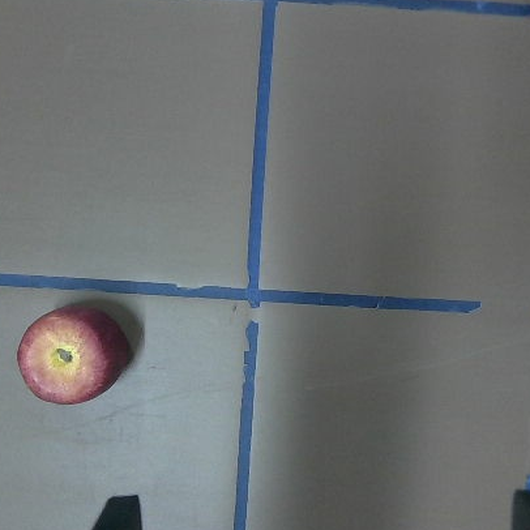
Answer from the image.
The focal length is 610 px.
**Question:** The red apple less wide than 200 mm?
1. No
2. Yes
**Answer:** 2.

